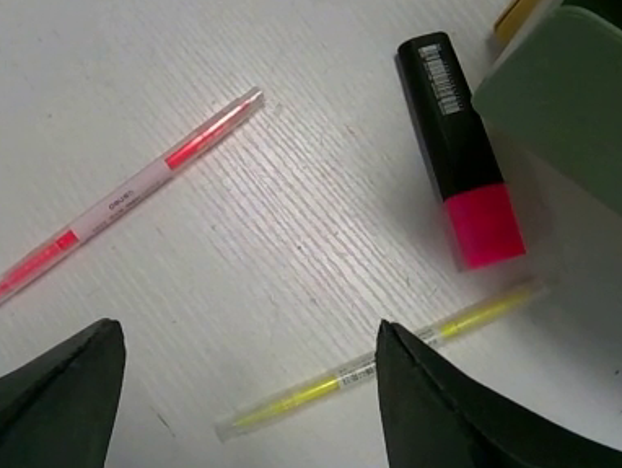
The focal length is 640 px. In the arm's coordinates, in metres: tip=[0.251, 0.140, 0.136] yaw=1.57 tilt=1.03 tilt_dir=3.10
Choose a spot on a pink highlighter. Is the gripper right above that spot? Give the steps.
Pink highlighter: at (450, 129)
Where the gripper would land: (241, 346)
Offset right in the image ≈ 0.088 m
Offset up in the image ≈ 0.092 m
Image right, in the arm's axes = (cos(yaw), sin(yaw)) = (cos(1.57), sin(1.57)) = (0.001, 1.000)
Image up, in the arm's axes = (-sin(yaw), cos(yaw)) = (-1.000, 0.001)
Move = offset right · image right + offset up · image up = 0.088 · (0.001, 1.000) + 0.092 · (-1.000, 0.001) = (-0.092, 0.088) m
Goal = tip + move = (0.251, 0.140) + (-0.092, 0.088) = (0.159, 0.228) m
Distance to move = √((-0.092)² + 0.088²) = 0.127 m
Lined up (within 0.02 m)? 0.127 ≥ 0.02, so no
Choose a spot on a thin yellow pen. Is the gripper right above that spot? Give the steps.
Thin yellow pen: at (284, 403)
Where the gripper would land: (241, 346)
Offset right in the image ≈ 0.018 m
Offset up in the image ≈ -0.024 m
Image right, in the arm's axes = (cos(yaw), sin(yaw)) = (cos(1.57), sin(1.57)) = (0.001, 1.000)
Image up, in the arm's axes = (-sin(yaw), cos(yaw)) = (-1.000, 0.001)
Move = offset right · image right + offset up · image up = 0.018 · (0.001, 1.000) + (-0.024) · (-1.000, 0.001) = (0.024, 0.018) m
Goal = tip + move = (0.251, 0.140) + (0.024, 0.018) = (0.275, 0.158) m
Distance to move = √(0.024² + 0.018²) = 0.030 m
Lined up (within 0.02 m)? 0.030 ≥ 0.02, so no
